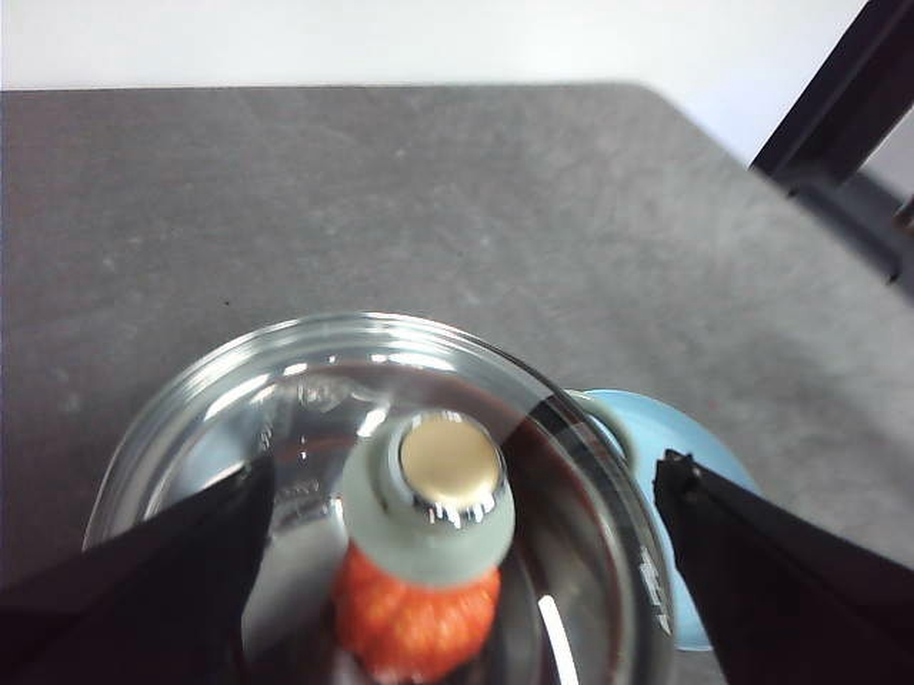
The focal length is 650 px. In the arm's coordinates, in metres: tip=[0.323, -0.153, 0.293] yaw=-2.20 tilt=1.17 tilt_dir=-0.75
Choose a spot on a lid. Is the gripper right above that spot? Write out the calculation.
Lid: at (379, 500)
Spot straight below the gripper: below the image
Gap right in the image ~ -0.003 m
Gap up in the image ~ 0.061 m
Image right, in the arm's axes = (cos(yaw), sin(yaw)) = (cos(-2.20), sin(-2.20)) = (-0.589, -0.808)
Image up, in the arm's axes = (-sin(yaw), cos(yaw)) = (0.808, -0.589)
Move = gap right * image right + gap up * image up = -0.003 * (-0.589, -0.808) + 0.061 * (0.808, -0.589) = (0.051, -0.034) m
New position = tip + move = (0.323, -0.153) + (0.051, -0.034) = (0.374, -0.187) m
Length of the move = sqrt(0.051**2 + (-0.034)**2) = 0.061 m
Lined up (within 0.02 m)? 0.061 >= 0.02, so no
